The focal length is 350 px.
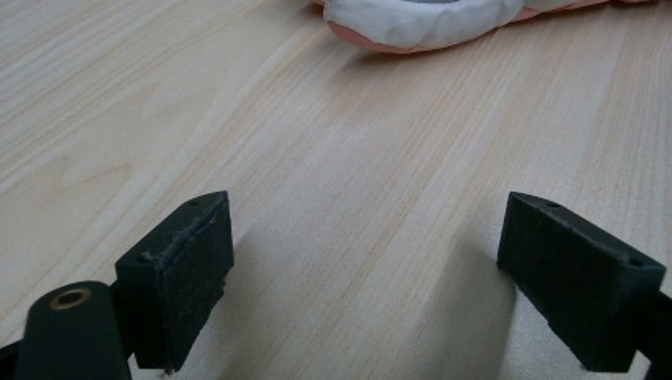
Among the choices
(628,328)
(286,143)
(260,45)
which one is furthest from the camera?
(260,45)

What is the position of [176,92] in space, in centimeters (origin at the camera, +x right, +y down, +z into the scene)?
(-6.3, -3.8, 13.5)

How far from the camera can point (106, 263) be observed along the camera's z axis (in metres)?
0.10

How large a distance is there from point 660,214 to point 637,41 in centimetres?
8.6

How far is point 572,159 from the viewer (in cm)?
12.1

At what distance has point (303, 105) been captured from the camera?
13.2 cm

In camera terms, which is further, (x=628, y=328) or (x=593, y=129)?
(x=593, y=129)

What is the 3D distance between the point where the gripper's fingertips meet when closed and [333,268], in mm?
22

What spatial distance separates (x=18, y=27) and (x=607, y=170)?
247mm

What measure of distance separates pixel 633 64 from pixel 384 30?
0.11 meters

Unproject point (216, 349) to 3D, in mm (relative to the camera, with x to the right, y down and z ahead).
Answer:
(-32, 43, 92)

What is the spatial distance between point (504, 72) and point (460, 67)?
0.71 inches

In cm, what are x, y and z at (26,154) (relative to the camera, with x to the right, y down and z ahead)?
(-11.0, -1.3, 12.1)

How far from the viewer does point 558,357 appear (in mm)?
92

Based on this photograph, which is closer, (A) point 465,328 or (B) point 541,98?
(A) point 465,328

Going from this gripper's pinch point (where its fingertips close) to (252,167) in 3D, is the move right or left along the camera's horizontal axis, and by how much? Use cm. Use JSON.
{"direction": "left", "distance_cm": 3.8}

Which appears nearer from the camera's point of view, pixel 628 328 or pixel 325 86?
pixel 628 328

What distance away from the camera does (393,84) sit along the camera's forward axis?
0.449ft

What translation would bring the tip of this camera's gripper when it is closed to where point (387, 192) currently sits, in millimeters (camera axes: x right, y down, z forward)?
(7, -7, 1)

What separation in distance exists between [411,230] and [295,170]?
4.3 centimetres

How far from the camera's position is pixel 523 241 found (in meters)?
0.08

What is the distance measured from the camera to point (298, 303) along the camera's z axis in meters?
0.10

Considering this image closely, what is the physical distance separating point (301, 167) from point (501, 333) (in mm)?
79

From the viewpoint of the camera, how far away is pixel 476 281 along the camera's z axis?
10.1 cm

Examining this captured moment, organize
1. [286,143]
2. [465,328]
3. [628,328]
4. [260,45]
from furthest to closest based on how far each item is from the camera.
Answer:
[260,45], [286,143], [465,328], [628,328]

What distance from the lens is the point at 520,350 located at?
92mm

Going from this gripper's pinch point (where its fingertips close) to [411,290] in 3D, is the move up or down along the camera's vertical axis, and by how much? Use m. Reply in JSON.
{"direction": "down", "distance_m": 0.022}
